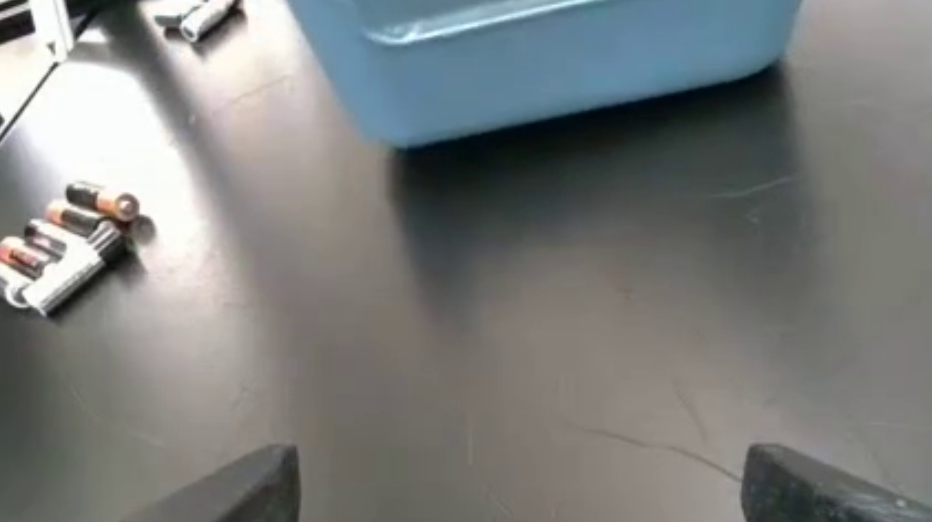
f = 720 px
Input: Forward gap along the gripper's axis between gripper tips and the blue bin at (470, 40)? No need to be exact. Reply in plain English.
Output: Counting only the direction the gripper points, the blue bin at (470, 40) is ahead of the jaw tips by 8 inches.
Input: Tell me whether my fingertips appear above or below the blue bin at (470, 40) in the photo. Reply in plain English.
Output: In the photo, the fingertips are below the blue bin at (470, 40).
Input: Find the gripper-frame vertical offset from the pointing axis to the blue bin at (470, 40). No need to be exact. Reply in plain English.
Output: For the arm to point straight at the blue bin at (470, 40), its up/down shift in the tool frame is 3 inches up.
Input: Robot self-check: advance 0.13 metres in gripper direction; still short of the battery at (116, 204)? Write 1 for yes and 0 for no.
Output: 1
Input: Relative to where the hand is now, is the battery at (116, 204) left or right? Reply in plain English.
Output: To center on the battery at (116, 204), the arm must translate left.
